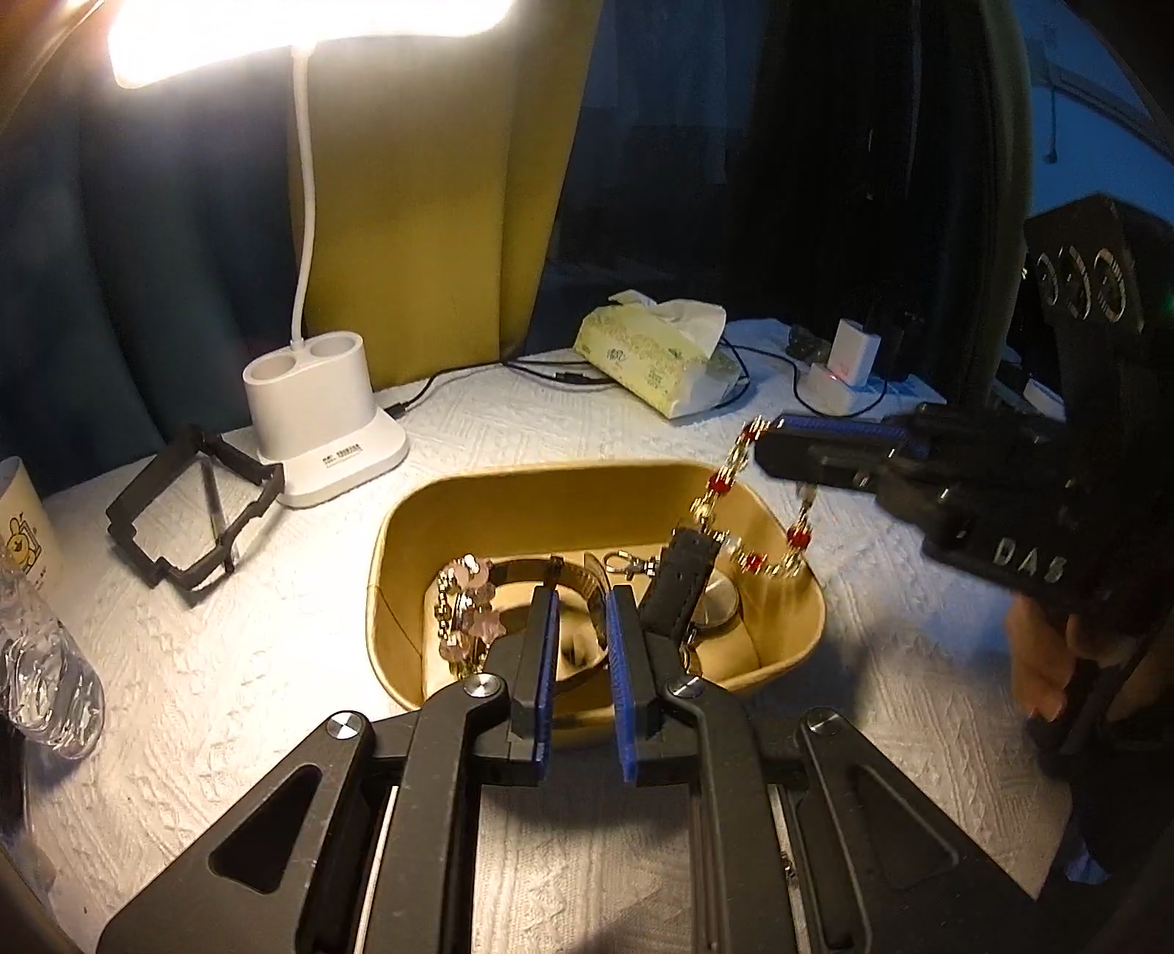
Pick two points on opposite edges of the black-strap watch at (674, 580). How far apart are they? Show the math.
Actual span ≈ 1.6 cm
Edges: (655, 573), (703, 592)
Span in the image = sqrt((703 - 655)^2 + (592 - 573)^2) = 52 px
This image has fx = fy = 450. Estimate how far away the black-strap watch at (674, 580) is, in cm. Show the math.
Depth = focal length * actual span / span in the image = 450 * 1.6 / 52 = 13.8 cm
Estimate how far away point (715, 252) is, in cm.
53.8
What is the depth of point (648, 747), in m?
0.069
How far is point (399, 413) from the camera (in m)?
0.329
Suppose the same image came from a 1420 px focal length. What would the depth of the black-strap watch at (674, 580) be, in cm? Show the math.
Depth = focal length * actual span / span in the image = 1420 * 1.6 / 52 = 43.7 cm
